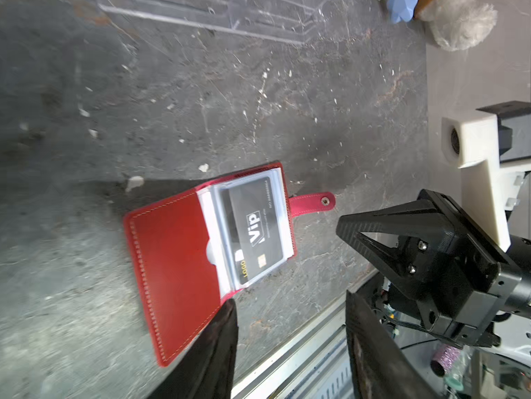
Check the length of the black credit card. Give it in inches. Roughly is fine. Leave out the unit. 3
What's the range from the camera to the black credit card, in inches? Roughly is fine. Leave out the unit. 9
